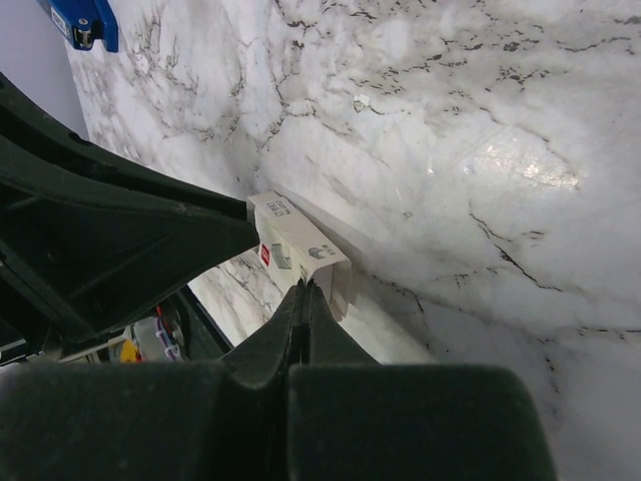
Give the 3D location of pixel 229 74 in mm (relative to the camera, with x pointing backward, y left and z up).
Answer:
(-189, 45, 81)

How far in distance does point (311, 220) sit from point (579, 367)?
0.108 meters

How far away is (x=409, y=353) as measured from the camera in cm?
14.4

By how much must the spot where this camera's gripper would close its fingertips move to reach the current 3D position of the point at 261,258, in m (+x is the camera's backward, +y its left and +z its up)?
(-0.038, 0.023, 0.012)

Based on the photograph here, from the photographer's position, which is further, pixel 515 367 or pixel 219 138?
pixel 219 138

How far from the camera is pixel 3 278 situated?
0.454ft

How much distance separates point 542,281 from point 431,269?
0.034 metres

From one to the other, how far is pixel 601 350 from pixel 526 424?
0.247 ft

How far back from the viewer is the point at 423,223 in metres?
0.120

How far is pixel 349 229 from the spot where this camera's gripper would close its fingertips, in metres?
0.029

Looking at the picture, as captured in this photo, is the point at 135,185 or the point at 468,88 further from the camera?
the point at 135,185

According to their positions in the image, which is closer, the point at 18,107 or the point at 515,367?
the point at 515,367

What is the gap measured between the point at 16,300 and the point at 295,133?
0.128 metres

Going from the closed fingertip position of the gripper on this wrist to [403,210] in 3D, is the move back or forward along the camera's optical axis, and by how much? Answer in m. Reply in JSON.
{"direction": "back", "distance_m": 0.024}

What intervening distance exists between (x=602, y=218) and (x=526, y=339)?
0.038m

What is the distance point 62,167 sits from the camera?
0.505ft

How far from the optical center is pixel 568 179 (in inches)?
3.30

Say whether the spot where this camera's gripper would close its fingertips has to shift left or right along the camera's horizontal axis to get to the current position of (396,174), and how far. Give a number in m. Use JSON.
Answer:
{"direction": "right", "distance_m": 0.029}

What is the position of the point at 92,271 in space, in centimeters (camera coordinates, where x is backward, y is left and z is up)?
(-15.6, 9.2, -1.1)

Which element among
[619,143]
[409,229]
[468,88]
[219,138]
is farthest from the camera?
[219,138]

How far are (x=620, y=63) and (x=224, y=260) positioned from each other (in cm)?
15.3

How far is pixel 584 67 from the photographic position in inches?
2.98

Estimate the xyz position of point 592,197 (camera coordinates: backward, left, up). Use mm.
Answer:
(-81, -56, 9)

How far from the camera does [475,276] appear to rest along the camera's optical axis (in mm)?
111

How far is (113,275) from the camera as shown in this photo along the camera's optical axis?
16.1 centimetres

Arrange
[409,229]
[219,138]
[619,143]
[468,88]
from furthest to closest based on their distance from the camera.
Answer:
[219,138] > [409,229] > [468,88] > [619,143]

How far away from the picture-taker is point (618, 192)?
0.077 m
